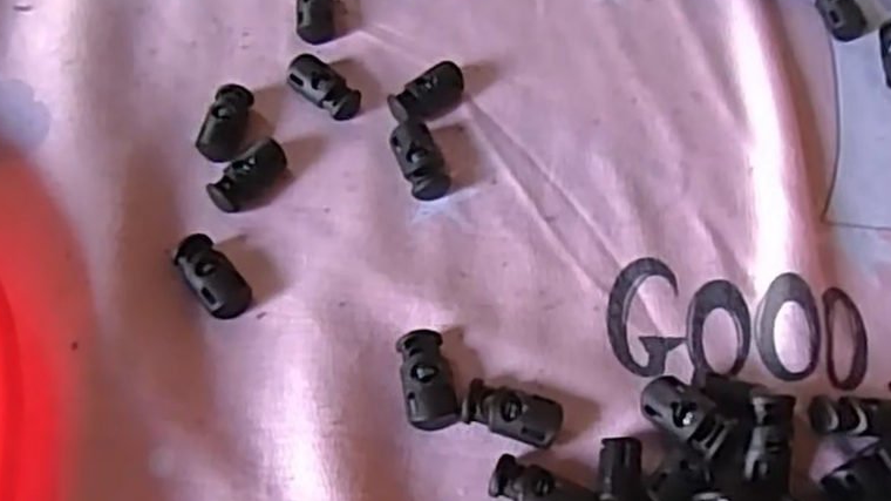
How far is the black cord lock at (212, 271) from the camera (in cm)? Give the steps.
Edge pixels: (182, 239), (241, 316)
Actual size ≈ 2.9 cm
Apparent size = √((241 - 182)² + (316 - 239)²) = 97 px
Focal length ≈ 900 px
Depth = focal length × actual size / apparent size = 900 × 2.9 / 97 = 26.9 cm
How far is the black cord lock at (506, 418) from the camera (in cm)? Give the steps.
Edge pixels: (466, 396), (561, 429)
Actual size ≈ 2.8 cm
Apparent size = √((561 - 466)² + (429 - 396)²) = 101 px
Depth = focal length × actual size / apparent size = 900 × 2.8 / 101 = 25.0 cm
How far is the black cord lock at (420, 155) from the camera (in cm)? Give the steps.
Edge pixels: (403, 121), (438, 199)
Actual size ≈ 2.8 cm
Apparent size = √((438 - 403)² + (199 - 121)²) = 85 px
Depth = focal length × actual size / apparent size = 900 × 2.8 / 85 = 29.6 cm
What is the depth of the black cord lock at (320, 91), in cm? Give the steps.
Edge pixels: (290, 62), (360, 111)
Actual size ≈ 3.0 cm
Apparent size = √((360 - 290)² + (111 - 62)²) = 85 px
Depth = focal length × actual size / apparent size = 900 × 3.0 / 85 = 31.8 cm
